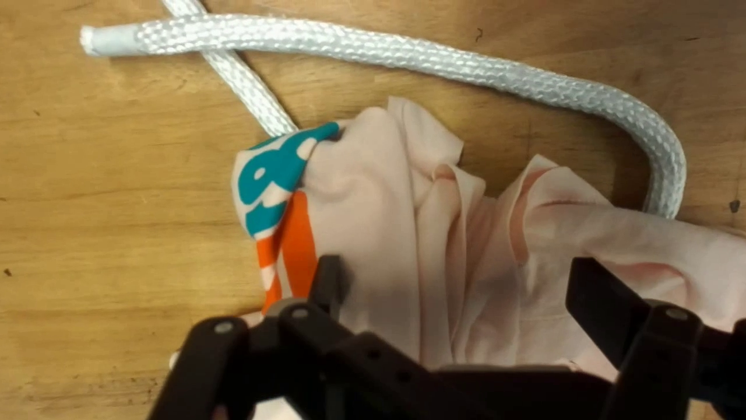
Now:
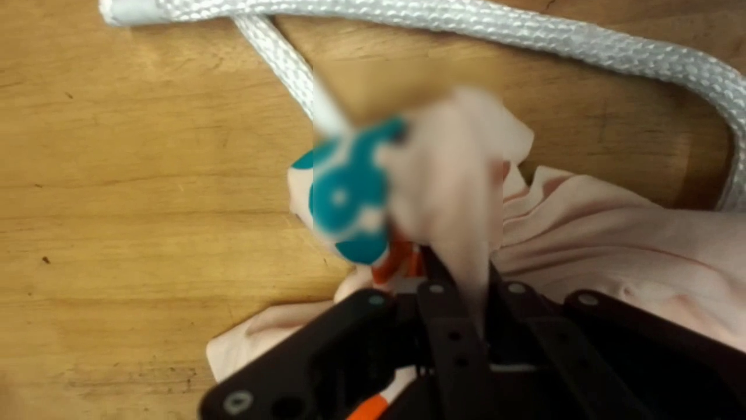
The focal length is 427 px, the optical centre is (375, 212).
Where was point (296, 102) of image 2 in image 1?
[253, 118]
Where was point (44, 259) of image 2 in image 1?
[6, 271]
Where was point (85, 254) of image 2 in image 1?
[48, 266]
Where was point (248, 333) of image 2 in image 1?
hidden
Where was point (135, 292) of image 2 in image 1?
[97, 303]
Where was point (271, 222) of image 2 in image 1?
[231, 233]
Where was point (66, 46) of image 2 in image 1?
[35, 67]
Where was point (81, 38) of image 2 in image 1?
[51, 60]
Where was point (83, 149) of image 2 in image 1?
[49, 164]
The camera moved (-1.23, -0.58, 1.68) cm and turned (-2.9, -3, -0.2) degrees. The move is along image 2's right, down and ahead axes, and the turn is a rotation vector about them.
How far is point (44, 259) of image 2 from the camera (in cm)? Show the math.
Match in image 1: (6, 271)
Lens distortion: small
Corrected for the turn = (6, 271) rotated by (2.9, 3, 0.2) degrees = (45, 246)
Disparity in y = 246 - 259 = -13 px
Pixels from centre = 246 - 212 = 34 px
Depth = (focal length * move down - pixels from centre * move ahead) / disparity = (427 * (-0.58) - 34 * 1.68) / (-13) = (-247.66 - 57.12) / (-13) = -304.78 / (-13) = 23.4 cm
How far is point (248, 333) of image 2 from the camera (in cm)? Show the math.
Match in image 1: hidden, so can't triangulate
Estimated depth: about 22.9 cm
